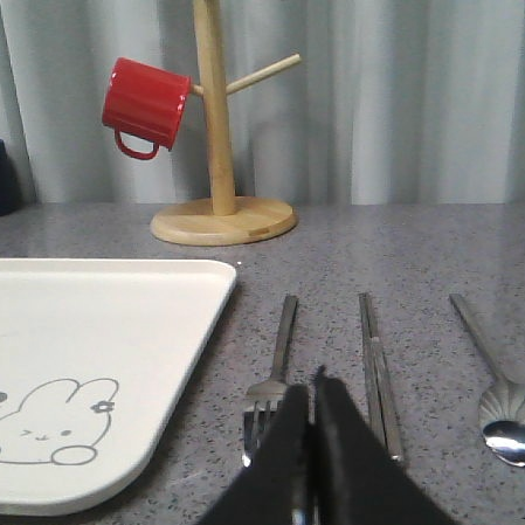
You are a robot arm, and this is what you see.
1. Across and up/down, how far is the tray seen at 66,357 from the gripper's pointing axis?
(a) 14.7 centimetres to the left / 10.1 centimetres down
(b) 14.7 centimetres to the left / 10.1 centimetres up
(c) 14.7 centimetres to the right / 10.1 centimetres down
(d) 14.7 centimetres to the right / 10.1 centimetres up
a
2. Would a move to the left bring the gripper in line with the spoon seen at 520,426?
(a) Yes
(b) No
b
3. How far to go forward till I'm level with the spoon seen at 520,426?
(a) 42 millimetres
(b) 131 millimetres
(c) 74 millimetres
b
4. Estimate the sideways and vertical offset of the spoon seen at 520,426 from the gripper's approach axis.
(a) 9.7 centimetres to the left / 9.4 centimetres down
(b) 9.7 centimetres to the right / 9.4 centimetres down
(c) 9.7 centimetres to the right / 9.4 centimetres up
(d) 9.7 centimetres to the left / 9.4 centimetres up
b
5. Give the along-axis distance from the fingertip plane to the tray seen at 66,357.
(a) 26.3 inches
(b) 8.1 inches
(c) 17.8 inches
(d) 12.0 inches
b
